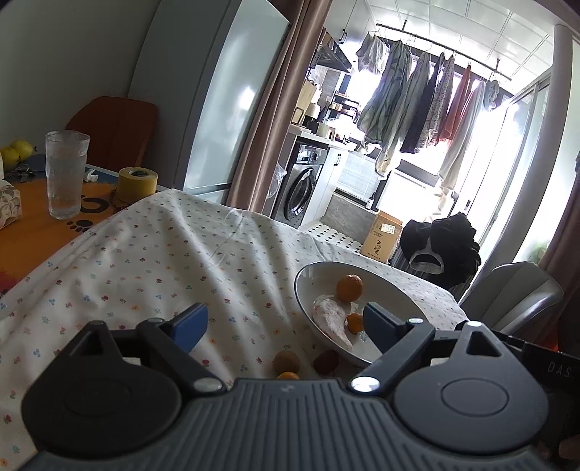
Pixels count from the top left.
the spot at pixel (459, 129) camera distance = 161.6 centimetres
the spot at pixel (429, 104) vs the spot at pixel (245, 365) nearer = the spot at pixel (245, 365)
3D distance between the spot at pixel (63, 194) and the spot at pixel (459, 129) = 227.0 centimetres
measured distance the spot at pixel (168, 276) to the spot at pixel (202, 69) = 83.8 centimetres
